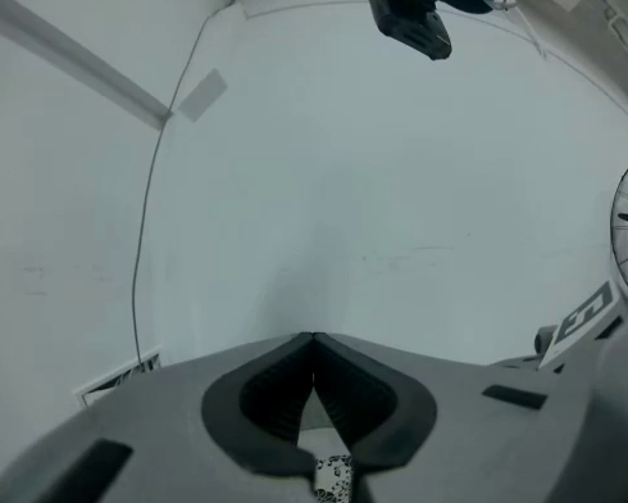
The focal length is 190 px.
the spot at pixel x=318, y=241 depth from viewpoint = 55.1 cm
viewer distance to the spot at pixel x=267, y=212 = 56.5 cm
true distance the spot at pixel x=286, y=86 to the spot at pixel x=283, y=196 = 41.0 cm
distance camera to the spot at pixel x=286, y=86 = 53.8 cm
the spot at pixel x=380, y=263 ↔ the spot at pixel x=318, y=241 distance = 18.6 cm
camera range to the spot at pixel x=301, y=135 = 54.2 cm
